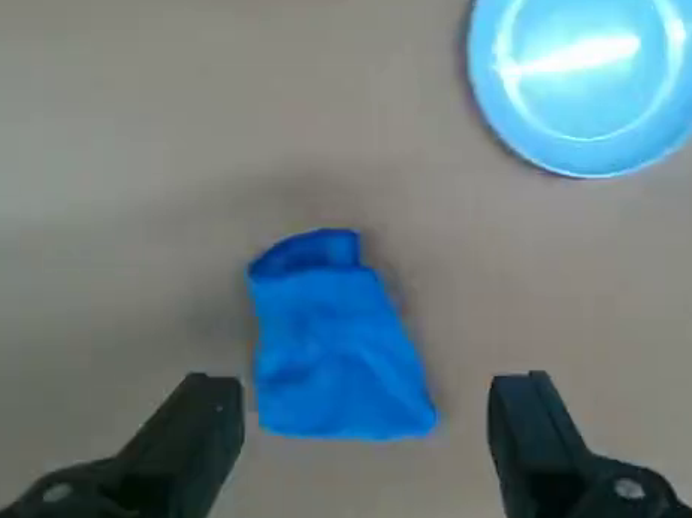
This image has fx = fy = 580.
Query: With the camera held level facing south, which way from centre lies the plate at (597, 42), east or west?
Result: west
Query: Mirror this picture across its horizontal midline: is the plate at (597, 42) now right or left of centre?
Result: right
